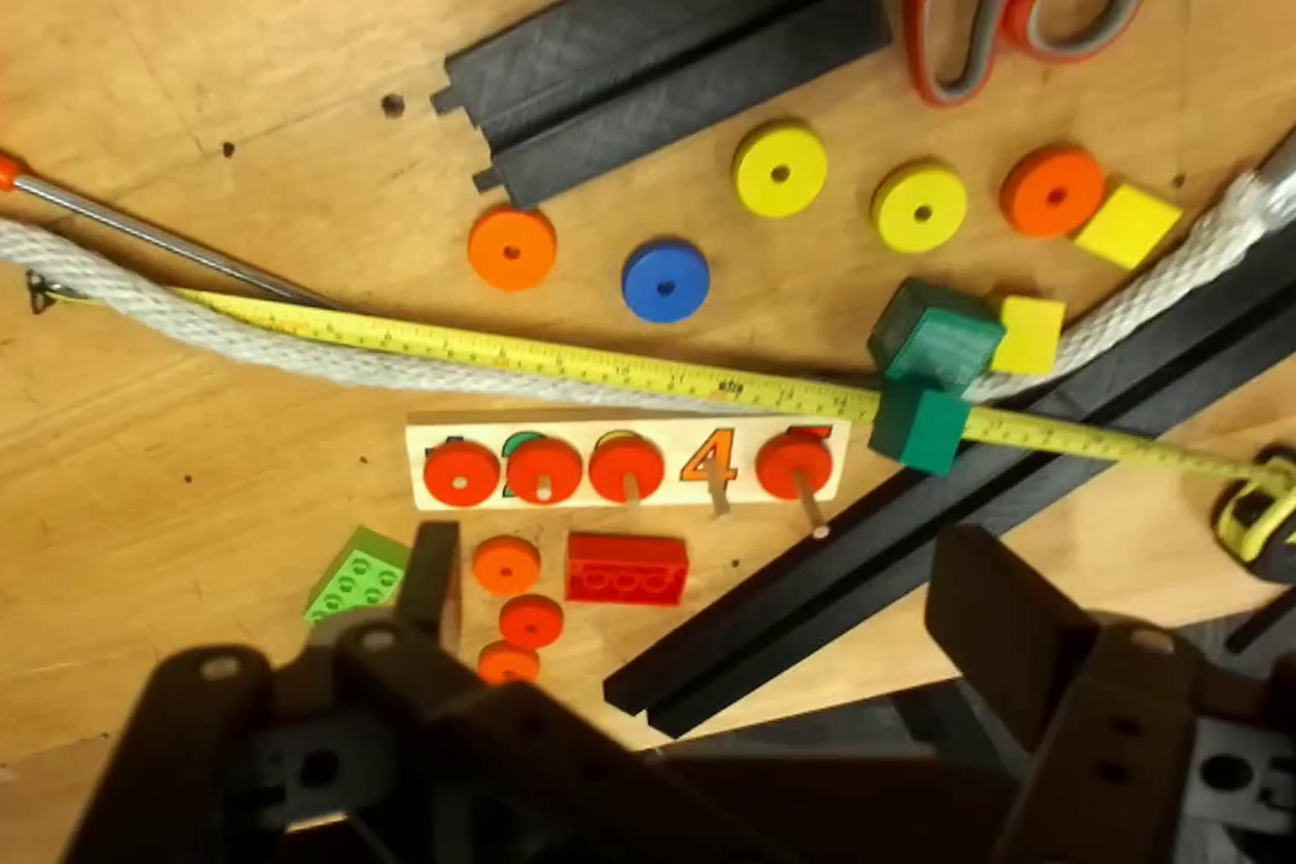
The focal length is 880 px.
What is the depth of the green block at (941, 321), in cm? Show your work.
Actual span ≈ 3.9 cm
Edge pixels: (922, 378), (952, 291)
Span in pixels = sqrt((952 - 922)^2 + (378 - 291)^2) = 92 px
Distance = focal length * actual span / span in pixels = 880 * 3.9 / 92 = 37.3 cm
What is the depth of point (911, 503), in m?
0.458
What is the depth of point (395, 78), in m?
0.341
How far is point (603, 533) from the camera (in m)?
0.478
